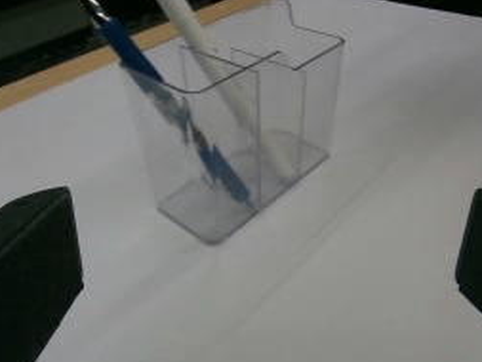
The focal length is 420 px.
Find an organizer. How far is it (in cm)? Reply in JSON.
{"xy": [260, 113], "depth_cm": 22.4}
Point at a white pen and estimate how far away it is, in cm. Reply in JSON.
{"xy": [227, 90], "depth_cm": 19.7}
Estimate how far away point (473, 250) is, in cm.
9.2
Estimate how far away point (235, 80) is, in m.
0.197
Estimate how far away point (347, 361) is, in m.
0.200
